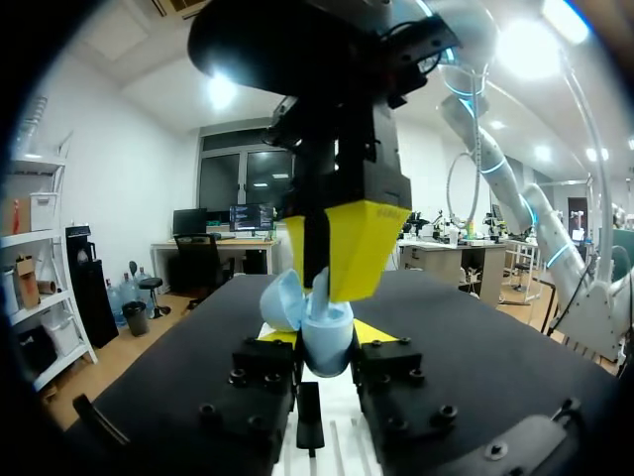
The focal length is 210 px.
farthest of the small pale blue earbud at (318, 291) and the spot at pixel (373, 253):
small pale blue earbud at (318, 291)
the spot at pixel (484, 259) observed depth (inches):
58.2
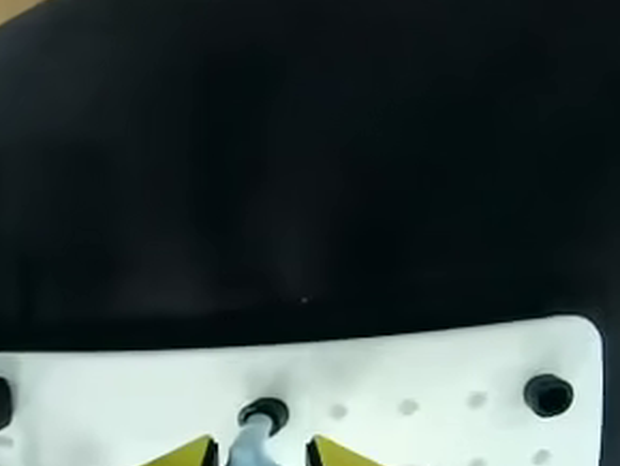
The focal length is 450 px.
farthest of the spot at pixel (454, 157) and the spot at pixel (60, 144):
spot at pixel (60, 144)
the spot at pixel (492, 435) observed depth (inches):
4.5
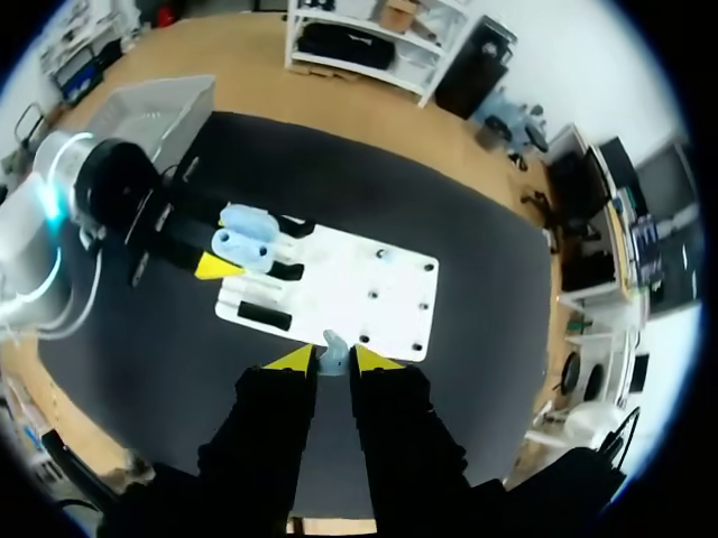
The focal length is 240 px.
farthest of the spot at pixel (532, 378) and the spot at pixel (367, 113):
spot at pixel (367, 113)
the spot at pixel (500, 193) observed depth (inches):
56.7
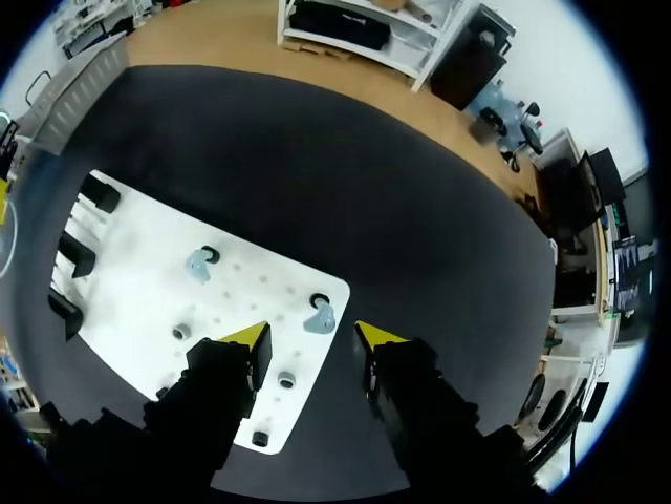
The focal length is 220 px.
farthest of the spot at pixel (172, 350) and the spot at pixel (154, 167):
spot at pixel (154, 167)
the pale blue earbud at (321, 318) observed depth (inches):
4.8
